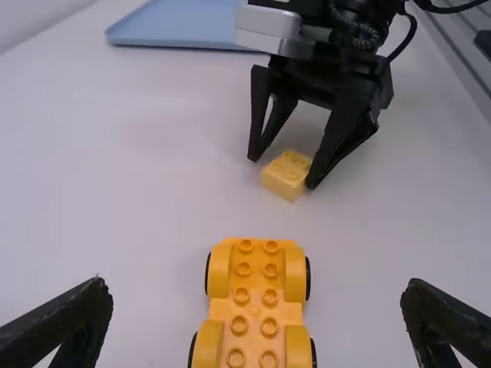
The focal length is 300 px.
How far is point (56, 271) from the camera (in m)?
0.203
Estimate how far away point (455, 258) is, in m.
0.208
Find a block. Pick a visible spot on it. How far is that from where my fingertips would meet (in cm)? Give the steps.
Where the fingertips would meet: pixel (253, 295), depth ≈ 9.5 cm
Block: pixel (284, 176), depth ≈ 24.1 cm
Forward = object depth - fingertip depth = 24.1 - 9.5 = 14.6 cm
Right of the fingertips ≈ 2.5 cm
Down from the fingertips ≈ -4.3 cm
Distance = √(forward² + right² + down²) = √(14.6² + 2.5² + (-4.3)²) = 15.4 cm
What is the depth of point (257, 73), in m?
0.248
